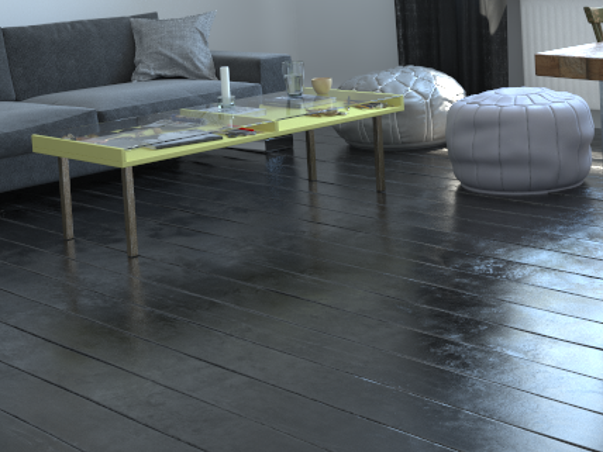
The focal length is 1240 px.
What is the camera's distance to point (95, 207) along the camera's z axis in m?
5.27

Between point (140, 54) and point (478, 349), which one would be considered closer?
point (478, 349)

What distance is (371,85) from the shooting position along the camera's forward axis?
20.0 feet

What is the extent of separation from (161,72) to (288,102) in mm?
4619

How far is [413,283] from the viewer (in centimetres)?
391

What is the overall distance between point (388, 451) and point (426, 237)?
179 cm

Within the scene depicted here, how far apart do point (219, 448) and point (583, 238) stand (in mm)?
1932

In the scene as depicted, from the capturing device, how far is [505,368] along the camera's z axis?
3.16 metres

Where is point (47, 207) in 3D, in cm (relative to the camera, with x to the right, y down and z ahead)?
(-108, -8, 533)

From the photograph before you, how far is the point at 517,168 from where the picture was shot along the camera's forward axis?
4.96 meters

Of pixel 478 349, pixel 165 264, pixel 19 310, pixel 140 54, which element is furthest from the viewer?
pixel 140 54

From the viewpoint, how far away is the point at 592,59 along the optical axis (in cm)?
333

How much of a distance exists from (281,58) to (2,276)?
2374 mm

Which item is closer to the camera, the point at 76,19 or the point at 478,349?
the point at 478,349

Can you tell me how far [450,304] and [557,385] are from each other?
69 cm

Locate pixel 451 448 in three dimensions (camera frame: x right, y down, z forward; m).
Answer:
(0.32, 0.46, 2.73)

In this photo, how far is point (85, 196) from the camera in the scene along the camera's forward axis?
550 cm

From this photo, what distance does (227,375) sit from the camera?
10.6 ft

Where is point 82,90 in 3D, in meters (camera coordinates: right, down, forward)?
(-1.08, -0.66, 6.10)

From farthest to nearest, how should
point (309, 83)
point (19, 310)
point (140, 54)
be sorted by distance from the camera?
1. point (309, 83)
2. point (140, 54)
3. point (19, 310)

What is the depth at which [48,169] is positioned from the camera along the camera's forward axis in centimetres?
543

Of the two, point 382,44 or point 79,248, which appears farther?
point 382,44

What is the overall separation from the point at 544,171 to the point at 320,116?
3.00 ft
